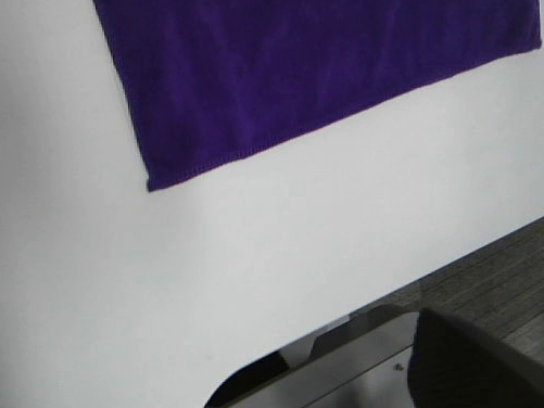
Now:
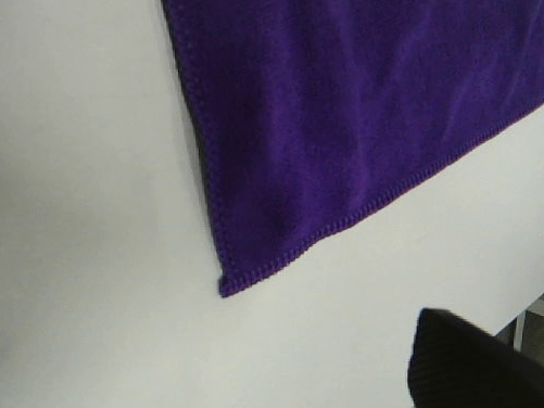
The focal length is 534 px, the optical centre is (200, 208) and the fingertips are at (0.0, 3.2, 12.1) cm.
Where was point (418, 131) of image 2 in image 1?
[292, 99]
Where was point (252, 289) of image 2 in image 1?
[170, 188]
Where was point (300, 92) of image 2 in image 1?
[190, 67]
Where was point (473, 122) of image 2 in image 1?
[345, 96]
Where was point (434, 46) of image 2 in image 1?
[296, 42]
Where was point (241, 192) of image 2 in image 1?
[154, 125]
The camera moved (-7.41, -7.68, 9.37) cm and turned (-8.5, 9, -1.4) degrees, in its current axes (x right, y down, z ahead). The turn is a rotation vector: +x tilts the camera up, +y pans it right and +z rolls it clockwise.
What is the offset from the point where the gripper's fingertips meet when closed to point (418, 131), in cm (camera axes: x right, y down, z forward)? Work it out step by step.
Match in image 1: (292, 99)
Lens distortion: small
With the camera's turn undone = (292, 99) rotated by (8.5, -9, 1.4) degrees = (213, 17)
Parallax in x = 213 - 418 = -205 px
Pixels from centre = 213 - 200 = 13 px
Depth = (focal length * move right - pixels from centre * move ahead) / parallax = (534 * (-7.41) - 13 * 9.37) / (-205) = (-3956.94 - 121.81) / (-205) = -4078.75 / (-205) = 19.9 cm
Right of the camera = (x - centre x) * depth / focal length = (418 - 200) * 19.9 / 534 = 8.1 cm
Down from the camera = (y - centre y) * depth / focal length = (131 - 208) * 19.9 / 534 = -2.9 cm
From the fingertips = (right, down, depth) - fingertips = (8.1, -2.9, 19.9) - (0.0, 3.2, 12.1) = (8.1, -6.1, 7.8) cm
If I closed now, would that point be between the fingertips? no
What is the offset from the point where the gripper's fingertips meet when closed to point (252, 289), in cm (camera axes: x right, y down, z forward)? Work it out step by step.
Match in image 1: (170, 188)
Lens distortion: small
With the camera's turn undone = (170, 188) rotated by (8.5, -9, 1.4) degrees = (85, 104)
Parallax in y = 104 - 289 = -185 px
Pixels from centre = 104 - 208 = -104 px
Depth = (focal length * move down - pixels from centre * move ahead) / parallax = (534 * (-7.68) - (-104) * 9.37) / (-185) = (-4101.12 - (-974.48)) / (-185) = -3126.64 / (-185) = 16.9 cm
Right of the camera = (x - centre x) * depth / focal length = (252 - 200) * 16.9 / 534 = 1.6 cm
Down from the camera = (y - centre y) * depth / focal length = (289 - 208) * 16.9 / 534 = 2.6 cm
From the fingertips = (right, down, depth) - fingertips = (1.6, 2.6, 16.9) - (0.0, 3.2, 12.1) = (1.6, -0.6, 4.8) cm
If I closed now, would that point be between the fingertips? no
